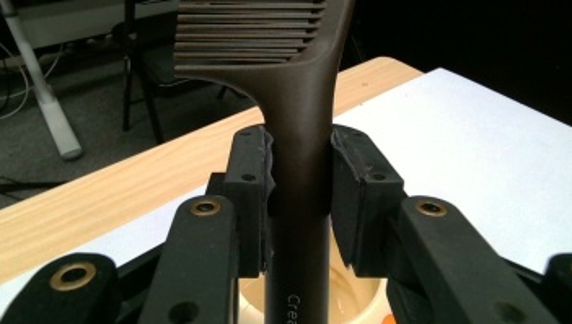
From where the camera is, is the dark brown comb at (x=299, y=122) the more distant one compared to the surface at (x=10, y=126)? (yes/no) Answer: no
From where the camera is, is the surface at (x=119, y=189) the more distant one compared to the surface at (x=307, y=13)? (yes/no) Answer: yes
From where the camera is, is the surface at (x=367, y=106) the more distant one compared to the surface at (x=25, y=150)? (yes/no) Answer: no
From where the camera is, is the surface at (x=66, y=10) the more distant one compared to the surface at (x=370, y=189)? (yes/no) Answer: yes
